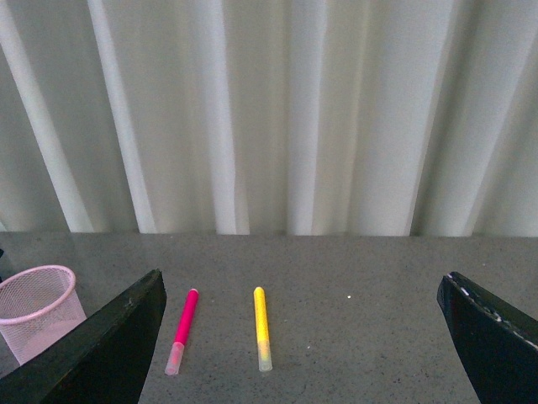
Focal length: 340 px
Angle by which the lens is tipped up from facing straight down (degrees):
62 degrees
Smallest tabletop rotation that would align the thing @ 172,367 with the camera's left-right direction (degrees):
90 degrees
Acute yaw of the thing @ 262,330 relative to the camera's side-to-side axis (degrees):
85 degrees
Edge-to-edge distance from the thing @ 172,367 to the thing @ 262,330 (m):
0.08 m
